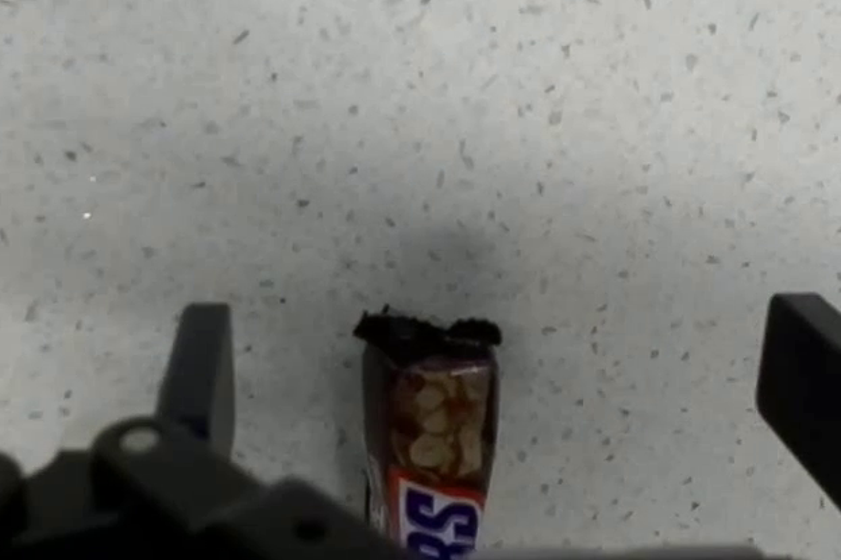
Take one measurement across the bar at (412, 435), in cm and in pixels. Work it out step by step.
Physical size ≈ 2.9 cm
Endpoints: (366, 433), (495, 439)
Size in the image = √((495 − 366)² + (439 − 433)²) = 129 px
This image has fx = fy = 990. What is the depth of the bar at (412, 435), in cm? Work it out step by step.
Depth = focal length × physical size / size in the image = 990 × 2.9 / 129 = 22.3 cm
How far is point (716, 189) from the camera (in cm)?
23.7
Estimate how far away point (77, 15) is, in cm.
19.8
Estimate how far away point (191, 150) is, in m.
0.212
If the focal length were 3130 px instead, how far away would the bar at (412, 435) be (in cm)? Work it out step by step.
Depth = focal length × physical size / size in the image = 3130 × 2.9 / 129 = 70.4 cm
